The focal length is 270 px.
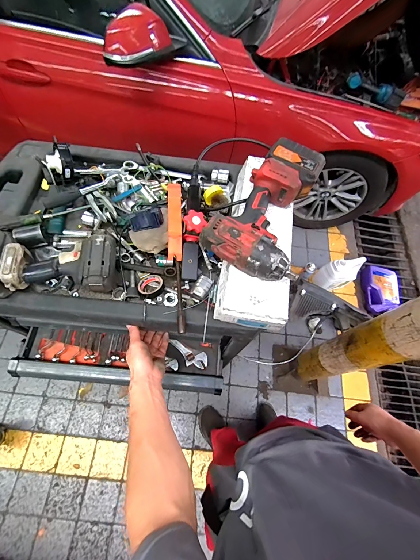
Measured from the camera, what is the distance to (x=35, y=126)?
66.29 inches

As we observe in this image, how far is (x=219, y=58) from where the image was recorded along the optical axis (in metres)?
1.12

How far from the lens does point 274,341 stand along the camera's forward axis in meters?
1.54

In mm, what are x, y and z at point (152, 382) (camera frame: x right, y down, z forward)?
(-114, 204, 533)

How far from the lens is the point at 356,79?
1.21 meters

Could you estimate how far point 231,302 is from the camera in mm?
507

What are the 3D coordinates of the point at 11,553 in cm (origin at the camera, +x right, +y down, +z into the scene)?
(-82.5, 113.8, 111.3)

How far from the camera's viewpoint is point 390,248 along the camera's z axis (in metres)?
2.02

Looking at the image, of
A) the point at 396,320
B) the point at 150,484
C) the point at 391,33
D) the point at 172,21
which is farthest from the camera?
the point at 391,33

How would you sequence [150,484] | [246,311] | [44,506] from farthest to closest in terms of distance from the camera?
[44,506] > [246,311] > [150,484]

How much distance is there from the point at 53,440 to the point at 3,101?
187.4 cm

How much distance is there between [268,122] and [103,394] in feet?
6.15

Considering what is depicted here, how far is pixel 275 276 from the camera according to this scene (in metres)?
0.49

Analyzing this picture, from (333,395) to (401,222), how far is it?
145.7cm

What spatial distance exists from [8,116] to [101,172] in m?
1.50

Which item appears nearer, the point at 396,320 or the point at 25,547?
the point at 396,320

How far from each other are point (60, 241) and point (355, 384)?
1.58 meters

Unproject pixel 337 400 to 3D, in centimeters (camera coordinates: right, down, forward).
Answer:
(68.8, 64.9, 144.3)

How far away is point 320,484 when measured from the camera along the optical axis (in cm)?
35.1

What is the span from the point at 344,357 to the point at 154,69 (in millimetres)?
1389

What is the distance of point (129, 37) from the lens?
3.335 ft

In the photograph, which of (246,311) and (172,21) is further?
(172,21)

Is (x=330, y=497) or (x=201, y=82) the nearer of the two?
(x=330, y=497)
